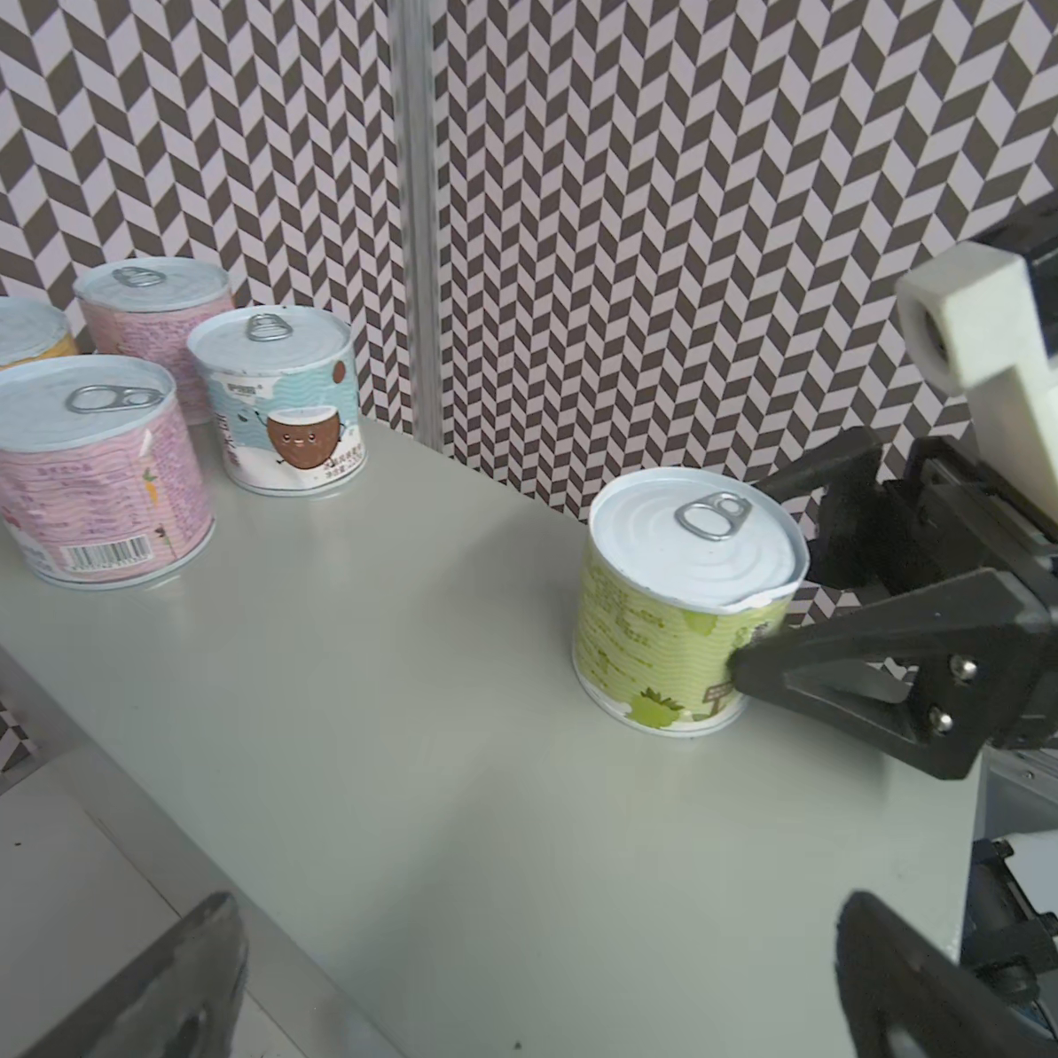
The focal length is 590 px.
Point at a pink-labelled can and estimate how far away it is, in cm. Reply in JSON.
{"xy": [77, 441], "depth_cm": 21.2}
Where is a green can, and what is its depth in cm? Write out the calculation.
Pixel: (698, 552)
Edge pixels: (584, 558), (759, 637)
Span in pixels = sqrt((759 - 584)^2 + (637 - 558)^2) = 192 px
Real span: about 6.1 cm
Depth = focal length * real span / span in pixels = 590 * 6.1 / 192 = 18.7 cm
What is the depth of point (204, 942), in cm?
8.1
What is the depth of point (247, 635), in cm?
23.7
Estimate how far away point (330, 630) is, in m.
0.243
